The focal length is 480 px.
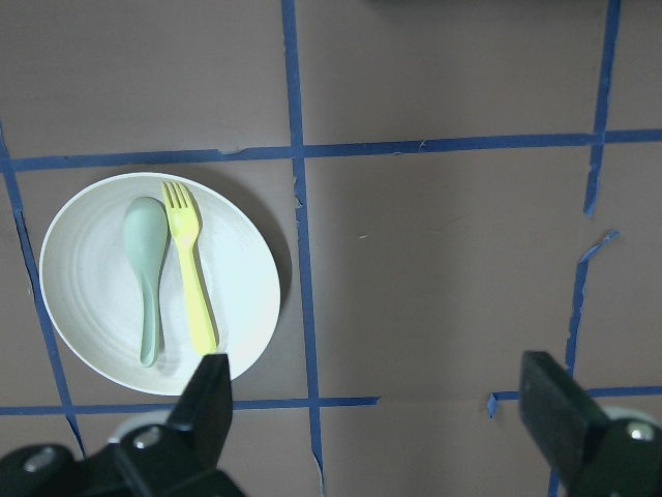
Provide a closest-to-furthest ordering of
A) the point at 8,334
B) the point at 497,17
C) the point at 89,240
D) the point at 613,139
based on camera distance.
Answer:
1. the point at 497,17
2. the point at 613,139
3. the point at 89,240
4. the point at 8,334

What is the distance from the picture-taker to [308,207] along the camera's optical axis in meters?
0.404

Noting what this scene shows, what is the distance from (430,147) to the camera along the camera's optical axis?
15.20 inches

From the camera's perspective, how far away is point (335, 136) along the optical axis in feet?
1.260

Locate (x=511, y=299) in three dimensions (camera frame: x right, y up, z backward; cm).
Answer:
(15.2, -4.6, -42.7)

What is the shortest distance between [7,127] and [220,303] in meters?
0.222

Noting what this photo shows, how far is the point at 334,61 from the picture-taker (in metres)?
0.367

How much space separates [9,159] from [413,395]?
0.405m

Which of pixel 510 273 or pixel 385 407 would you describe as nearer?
pixel 510 273

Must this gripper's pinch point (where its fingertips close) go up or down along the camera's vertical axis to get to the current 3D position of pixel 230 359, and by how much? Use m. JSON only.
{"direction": "down", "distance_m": 0.063}

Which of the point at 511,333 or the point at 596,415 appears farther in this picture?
the point at 511,333

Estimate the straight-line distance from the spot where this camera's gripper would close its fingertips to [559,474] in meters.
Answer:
0.061

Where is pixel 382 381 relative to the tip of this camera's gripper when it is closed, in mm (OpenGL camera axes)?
(29, -88, -295)

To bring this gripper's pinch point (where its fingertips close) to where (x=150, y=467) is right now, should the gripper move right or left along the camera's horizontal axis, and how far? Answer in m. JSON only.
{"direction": "left", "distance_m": 0.047}

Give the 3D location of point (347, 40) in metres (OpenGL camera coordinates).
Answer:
(0.006, 0.154, -0.362)

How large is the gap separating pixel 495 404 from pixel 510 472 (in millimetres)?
85

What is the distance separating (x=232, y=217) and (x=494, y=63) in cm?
24.0

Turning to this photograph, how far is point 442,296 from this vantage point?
1.399 feet

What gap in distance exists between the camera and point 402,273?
0.421m

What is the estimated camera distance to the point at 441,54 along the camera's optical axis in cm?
36.4

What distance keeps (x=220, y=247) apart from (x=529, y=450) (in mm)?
358

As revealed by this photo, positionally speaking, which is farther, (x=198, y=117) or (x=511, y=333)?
(x=511, y=333)

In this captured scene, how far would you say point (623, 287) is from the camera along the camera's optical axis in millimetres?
422

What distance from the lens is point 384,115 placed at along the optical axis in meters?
0.379

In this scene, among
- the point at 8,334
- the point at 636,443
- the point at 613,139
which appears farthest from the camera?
the point at 8,334

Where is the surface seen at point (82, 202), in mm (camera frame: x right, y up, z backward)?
(-210, 36, -394)

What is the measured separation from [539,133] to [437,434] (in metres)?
0.294
